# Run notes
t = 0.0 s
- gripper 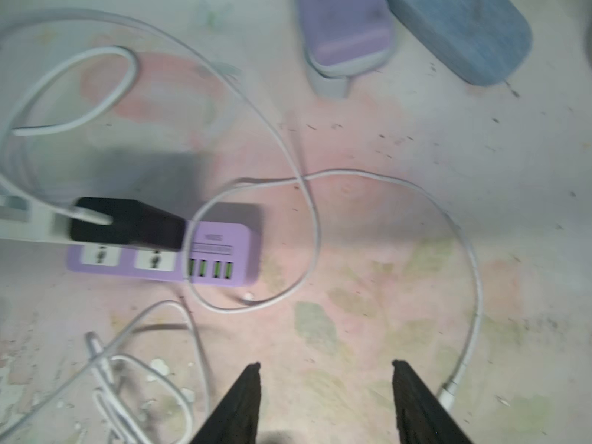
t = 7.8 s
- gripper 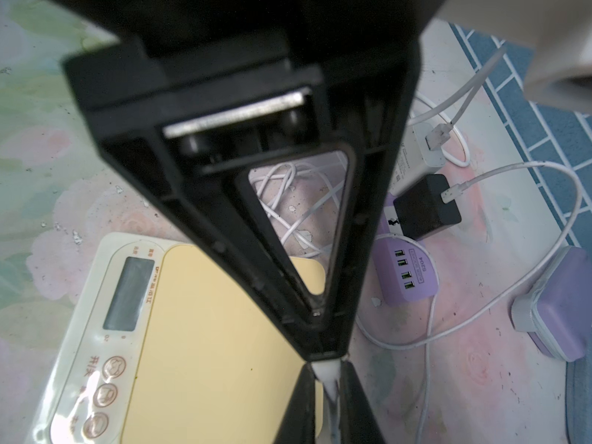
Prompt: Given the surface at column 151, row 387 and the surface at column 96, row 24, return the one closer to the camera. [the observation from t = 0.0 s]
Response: The surface at column 151, row 387

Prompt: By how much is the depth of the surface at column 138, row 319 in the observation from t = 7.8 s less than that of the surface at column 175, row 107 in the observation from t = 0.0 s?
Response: 4.0 in

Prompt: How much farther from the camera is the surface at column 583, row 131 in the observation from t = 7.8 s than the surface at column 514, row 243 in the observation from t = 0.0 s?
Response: 6.2 in

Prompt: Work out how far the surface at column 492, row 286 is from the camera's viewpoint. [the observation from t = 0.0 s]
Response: 7.8 in

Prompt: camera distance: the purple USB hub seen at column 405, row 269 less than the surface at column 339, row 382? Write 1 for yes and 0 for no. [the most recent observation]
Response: 0

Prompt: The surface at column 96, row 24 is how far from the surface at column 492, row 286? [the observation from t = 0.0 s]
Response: 19.4 in

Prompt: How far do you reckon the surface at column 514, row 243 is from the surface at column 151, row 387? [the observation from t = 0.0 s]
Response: 13.6 in

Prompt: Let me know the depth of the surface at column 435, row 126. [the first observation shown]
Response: 9.2 in

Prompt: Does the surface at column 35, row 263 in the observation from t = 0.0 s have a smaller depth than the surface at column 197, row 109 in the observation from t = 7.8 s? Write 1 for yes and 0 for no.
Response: 0

